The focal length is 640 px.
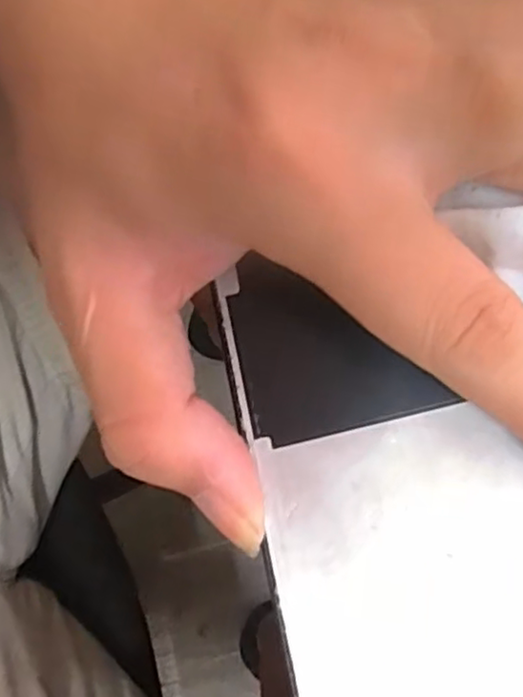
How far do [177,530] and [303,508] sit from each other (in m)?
0.769

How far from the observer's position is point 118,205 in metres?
0.132

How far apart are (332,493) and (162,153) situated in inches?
3.17

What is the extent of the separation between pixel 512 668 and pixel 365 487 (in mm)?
47

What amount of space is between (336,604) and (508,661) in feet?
0.124

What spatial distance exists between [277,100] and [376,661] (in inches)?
4.54

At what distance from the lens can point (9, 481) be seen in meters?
0.451

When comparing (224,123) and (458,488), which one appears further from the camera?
(458,488)

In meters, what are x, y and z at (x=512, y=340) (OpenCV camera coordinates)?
(0.046, -0.002, 0.111)

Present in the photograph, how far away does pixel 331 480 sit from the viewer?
145 mm

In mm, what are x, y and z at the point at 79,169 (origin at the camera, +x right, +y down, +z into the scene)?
(-37, -37, 134)

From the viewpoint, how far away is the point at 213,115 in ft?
0.374

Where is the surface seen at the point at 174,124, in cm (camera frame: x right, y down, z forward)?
(-1.6, -4.2, 11.8)

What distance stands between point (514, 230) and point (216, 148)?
0.057 m

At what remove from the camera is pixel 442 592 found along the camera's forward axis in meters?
0.139

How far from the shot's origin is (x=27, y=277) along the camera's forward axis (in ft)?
1.439

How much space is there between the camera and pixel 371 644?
0.141 meters

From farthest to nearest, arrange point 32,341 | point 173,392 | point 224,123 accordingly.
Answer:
point 32,341 > point 173,392 > point 224,123

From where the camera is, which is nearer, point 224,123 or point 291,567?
point 224,123

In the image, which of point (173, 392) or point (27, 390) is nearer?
point (173, 392)

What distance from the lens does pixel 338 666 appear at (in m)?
0.141

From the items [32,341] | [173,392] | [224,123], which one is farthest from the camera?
[32,341]

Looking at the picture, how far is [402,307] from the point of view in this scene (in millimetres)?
113
